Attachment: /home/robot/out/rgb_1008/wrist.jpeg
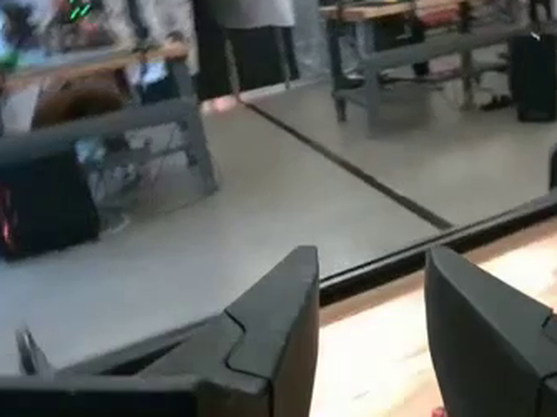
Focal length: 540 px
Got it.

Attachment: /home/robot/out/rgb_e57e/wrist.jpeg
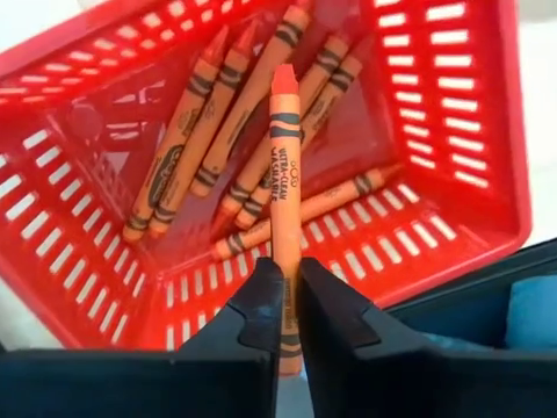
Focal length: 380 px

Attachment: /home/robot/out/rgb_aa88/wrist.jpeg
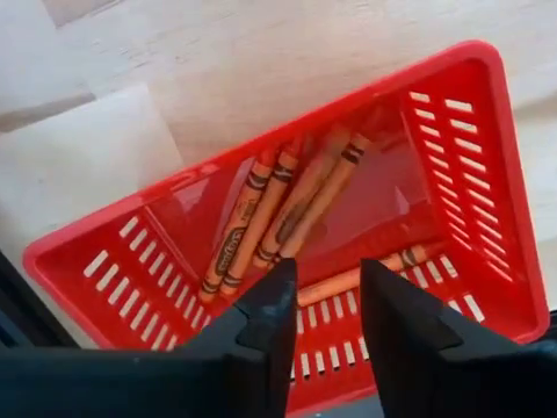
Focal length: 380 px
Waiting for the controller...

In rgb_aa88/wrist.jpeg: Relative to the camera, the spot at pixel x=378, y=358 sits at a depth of 0.08 m.
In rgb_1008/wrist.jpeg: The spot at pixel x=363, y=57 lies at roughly 3.40 m from the camera.
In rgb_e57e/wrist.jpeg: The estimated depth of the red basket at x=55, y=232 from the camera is 0.13 m.
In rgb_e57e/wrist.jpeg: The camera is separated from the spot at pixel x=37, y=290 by 0.11 m.
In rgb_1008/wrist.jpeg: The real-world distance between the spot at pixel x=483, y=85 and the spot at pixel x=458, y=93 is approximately 0.21 m.
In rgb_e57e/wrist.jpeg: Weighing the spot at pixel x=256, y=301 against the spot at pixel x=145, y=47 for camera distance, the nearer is the spot at pixel x=256, y=301.
